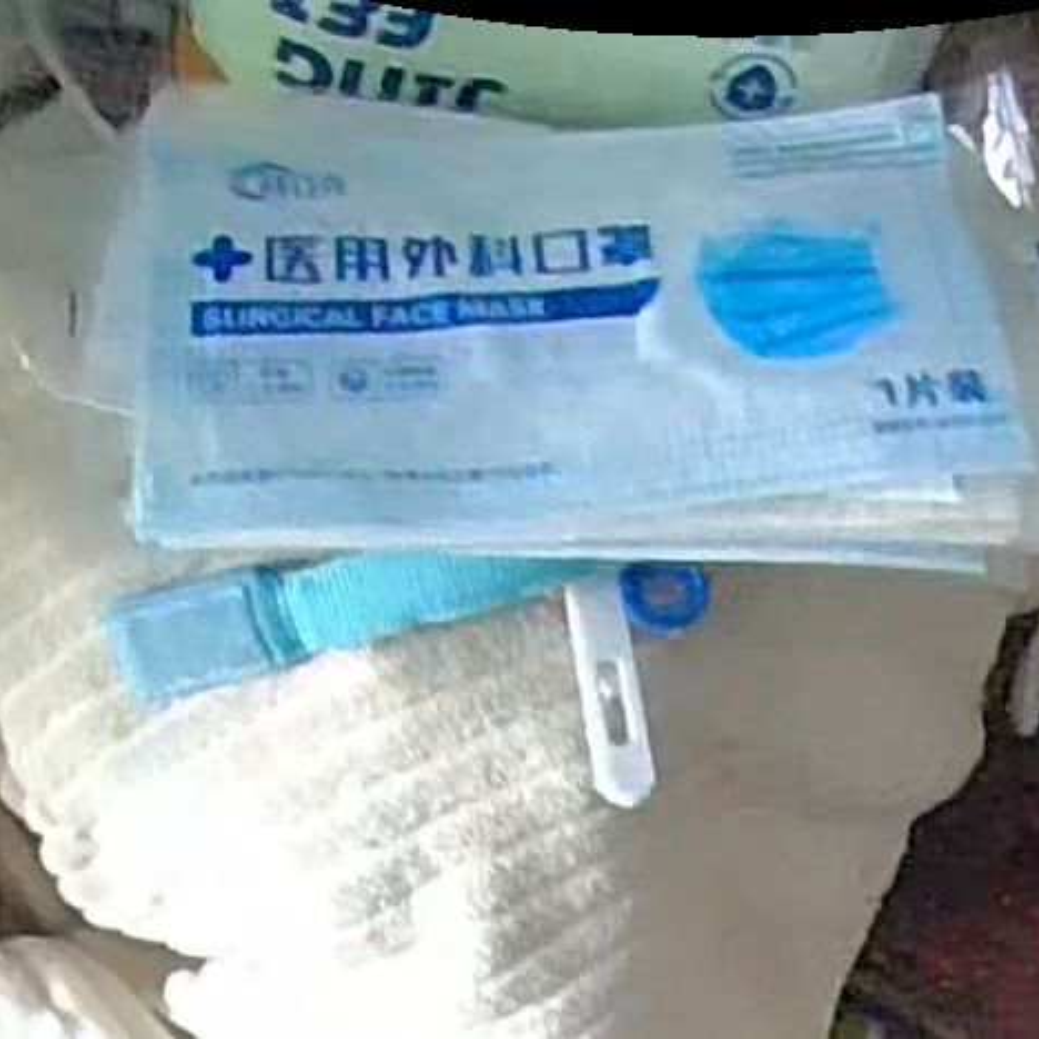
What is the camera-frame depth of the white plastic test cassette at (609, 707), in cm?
34.0
